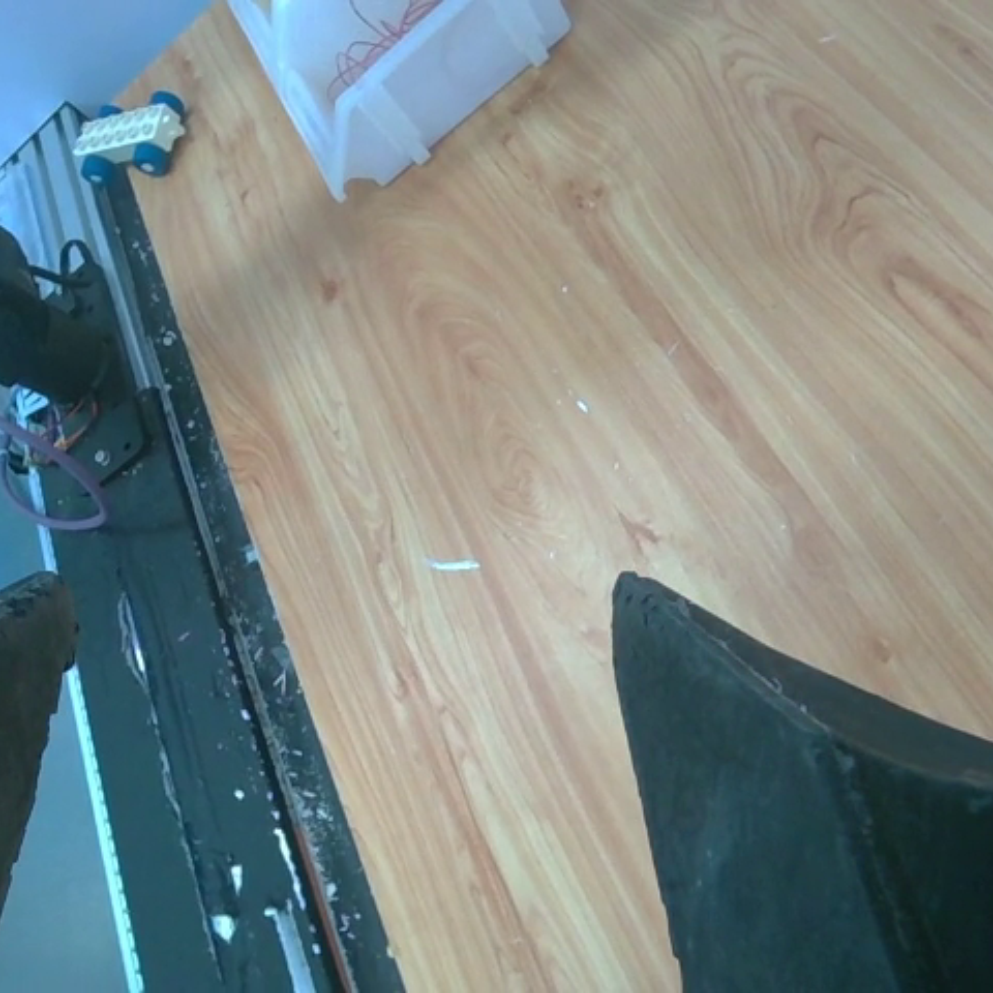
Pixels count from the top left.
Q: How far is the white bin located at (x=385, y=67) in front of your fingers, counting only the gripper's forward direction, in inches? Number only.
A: 16.3
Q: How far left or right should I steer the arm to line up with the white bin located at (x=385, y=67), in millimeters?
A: right 14
